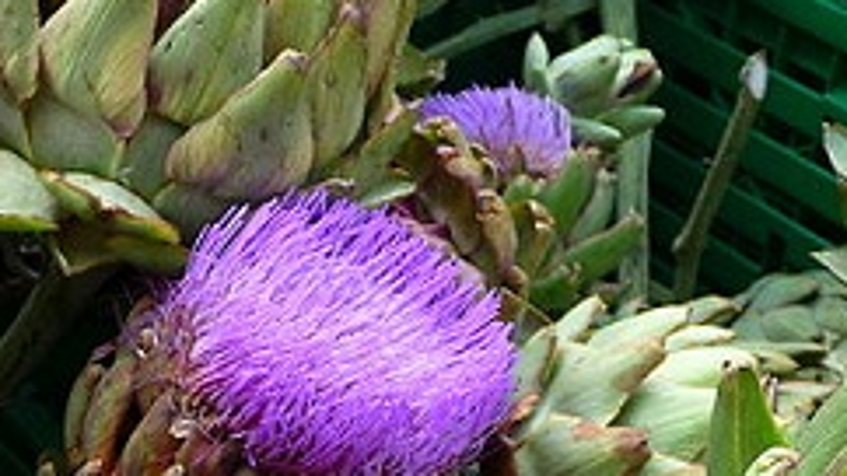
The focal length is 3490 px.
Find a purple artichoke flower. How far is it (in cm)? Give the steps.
Location: (341, 348)
Edges: (187, 264), (488, 435)
Size in the image = √((488 - 187)² + (435 - 264)²) = 346 px
Real size ≈ 6.2 cm
Depth = focal length × real size / size in the image = 3490 × 6.2 / 346 = 62.5 cm
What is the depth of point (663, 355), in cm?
67.7
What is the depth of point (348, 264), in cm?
63.9
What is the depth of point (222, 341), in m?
0.624
